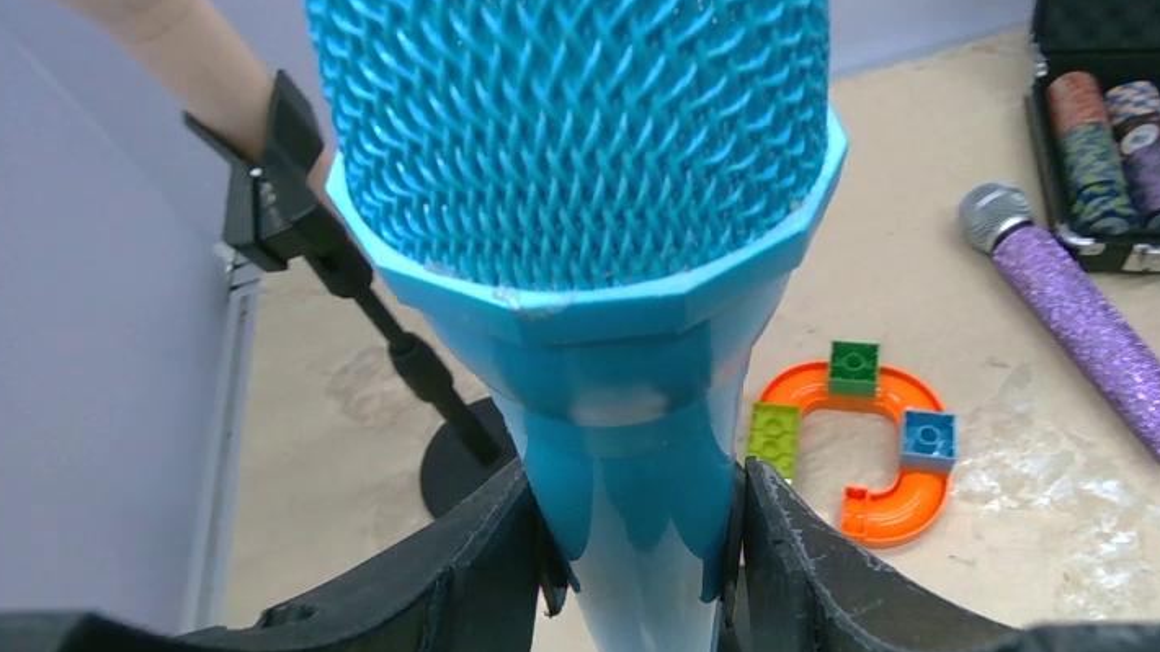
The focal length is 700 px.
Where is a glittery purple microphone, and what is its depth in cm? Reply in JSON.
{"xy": [1136, 381], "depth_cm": 43.5}
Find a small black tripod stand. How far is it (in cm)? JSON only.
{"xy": [283, 226], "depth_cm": 27.1}
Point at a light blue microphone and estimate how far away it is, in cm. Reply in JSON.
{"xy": [587, 172], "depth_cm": 6.3}
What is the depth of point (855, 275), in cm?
55.5
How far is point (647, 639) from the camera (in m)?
0.141
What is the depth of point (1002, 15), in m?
0.720
